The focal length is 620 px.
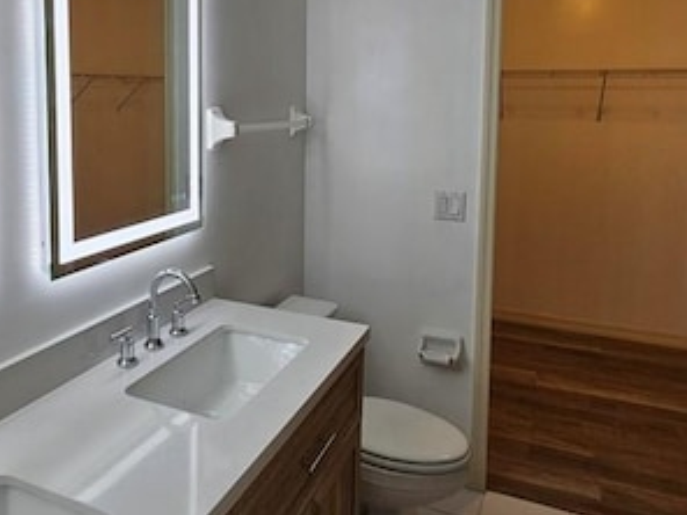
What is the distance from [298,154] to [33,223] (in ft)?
4.61

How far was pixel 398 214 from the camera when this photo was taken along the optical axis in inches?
101

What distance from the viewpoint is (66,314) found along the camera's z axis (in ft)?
4.57

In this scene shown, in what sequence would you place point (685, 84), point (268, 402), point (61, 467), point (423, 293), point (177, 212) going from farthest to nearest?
point (685, 84), point (423, 293), point (177, 212), point (268, 402), point (61, 467)

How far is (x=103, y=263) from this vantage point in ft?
4.81

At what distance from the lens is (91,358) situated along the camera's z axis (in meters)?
1.47

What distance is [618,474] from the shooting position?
2.87 meters

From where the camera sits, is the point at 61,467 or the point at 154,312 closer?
the point at 61,467

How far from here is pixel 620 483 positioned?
2.82 m

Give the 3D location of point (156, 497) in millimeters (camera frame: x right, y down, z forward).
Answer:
(-313, 378, 1073)

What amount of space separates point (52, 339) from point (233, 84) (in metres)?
0.98

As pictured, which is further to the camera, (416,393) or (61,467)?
(416,393)

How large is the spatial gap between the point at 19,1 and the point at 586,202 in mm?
3610

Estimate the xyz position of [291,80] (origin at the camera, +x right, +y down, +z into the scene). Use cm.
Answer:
(-22, -71, 237)

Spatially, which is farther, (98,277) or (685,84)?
(685,84)

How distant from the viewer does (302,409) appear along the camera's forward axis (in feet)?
4.56

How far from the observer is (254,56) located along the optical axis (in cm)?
205

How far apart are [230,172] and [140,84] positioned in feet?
1.75

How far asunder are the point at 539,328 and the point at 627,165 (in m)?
1.15

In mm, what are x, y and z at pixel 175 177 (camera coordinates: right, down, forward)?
(-489, -236, 1724)

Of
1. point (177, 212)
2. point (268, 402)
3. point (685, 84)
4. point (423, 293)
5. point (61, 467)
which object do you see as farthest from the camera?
point (685, 84)

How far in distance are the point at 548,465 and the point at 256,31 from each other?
215cm

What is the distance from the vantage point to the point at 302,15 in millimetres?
2410
